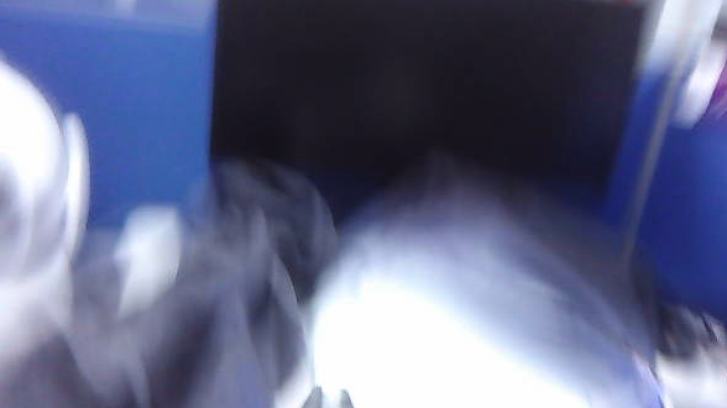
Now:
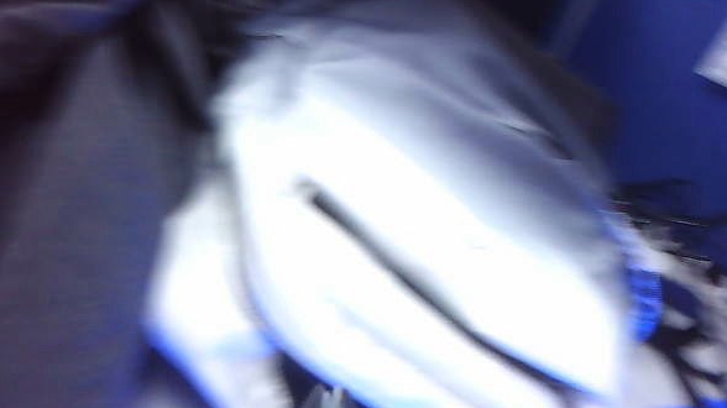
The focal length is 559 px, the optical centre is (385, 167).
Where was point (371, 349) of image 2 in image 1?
out of view
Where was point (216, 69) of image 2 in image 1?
[304, 290]
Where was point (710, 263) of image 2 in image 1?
out of view
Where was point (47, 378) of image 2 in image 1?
out of view
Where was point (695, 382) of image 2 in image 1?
out of view
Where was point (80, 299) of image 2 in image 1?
out of view
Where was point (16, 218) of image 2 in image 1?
out of view
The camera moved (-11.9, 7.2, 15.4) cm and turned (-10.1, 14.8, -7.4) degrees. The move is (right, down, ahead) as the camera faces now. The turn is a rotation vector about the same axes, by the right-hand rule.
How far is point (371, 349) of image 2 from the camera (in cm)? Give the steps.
Match in image 1: out of view, so can't triangulate
Depth ≈ 27.2 cm
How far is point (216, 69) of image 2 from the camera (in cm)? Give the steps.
Match in image 1: (304, 290)
Lens distortion: small
With the camera's turn undone = (304, 290) rotated by (10.1, -14.8, 7.4) degrees = (141, 173)
Shift in y = 173 - 69 = 104 px
Pixels from centre = 173 - 167 = 6 px
Depth = (focal length * move down - pixels from centre * move ahead) / shift = (559 * 7.2 - 6 * 15.4) / 104 = (4024.8 - 92.4) / 104 = 3932.4 / 104 = 37.8 cm
